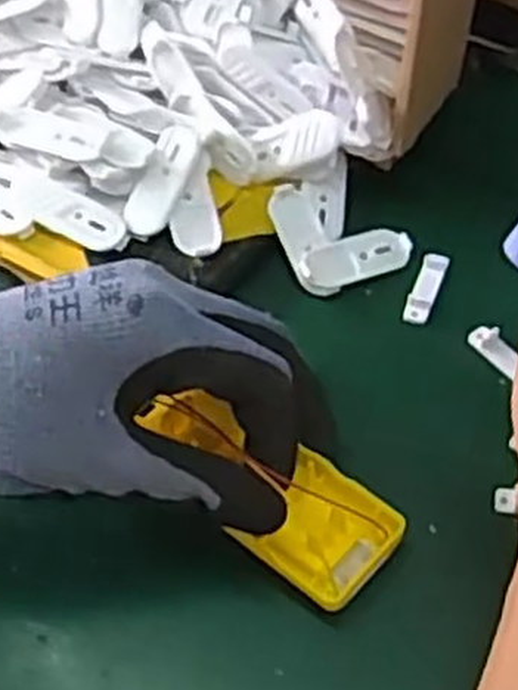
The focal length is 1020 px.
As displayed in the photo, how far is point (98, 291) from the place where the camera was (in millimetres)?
319

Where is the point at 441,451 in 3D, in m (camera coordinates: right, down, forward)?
(0.069, 0.040, 0.379)

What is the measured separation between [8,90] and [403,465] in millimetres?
246

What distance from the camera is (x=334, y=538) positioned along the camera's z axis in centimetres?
34.7

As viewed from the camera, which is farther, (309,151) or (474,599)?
(309,151)

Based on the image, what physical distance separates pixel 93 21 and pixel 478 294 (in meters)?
0.211

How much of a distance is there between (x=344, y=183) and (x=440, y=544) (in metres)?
0.172

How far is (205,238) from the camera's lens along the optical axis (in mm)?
427

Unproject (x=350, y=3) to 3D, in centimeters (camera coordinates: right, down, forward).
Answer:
(4.0, -14.3, 45.6)

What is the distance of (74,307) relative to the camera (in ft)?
1.034

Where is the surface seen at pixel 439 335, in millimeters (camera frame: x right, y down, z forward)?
(73, -4, 410)

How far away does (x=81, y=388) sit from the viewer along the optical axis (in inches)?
12.21

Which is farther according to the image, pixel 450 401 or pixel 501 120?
pixel 501 120

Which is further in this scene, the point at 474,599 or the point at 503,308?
the point at 503,308

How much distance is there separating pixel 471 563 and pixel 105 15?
0.953ft

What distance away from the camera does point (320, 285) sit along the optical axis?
42.2cm

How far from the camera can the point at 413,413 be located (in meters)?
0.391

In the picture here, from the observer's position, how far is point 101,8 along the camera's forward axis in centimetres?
48.0

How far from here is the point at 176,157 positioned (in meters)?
0.434

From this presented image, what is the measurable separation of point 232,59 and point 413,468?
19.1 cm

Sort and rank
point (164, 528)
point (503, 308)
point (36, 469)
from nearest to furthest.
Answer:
point (36, 469), point (164, 528), point (503, 308)

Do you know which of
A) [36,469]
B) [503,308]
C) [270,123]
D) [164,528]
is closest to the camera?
[36,469]

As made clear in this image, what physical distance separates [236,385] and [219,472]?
0.030 meters
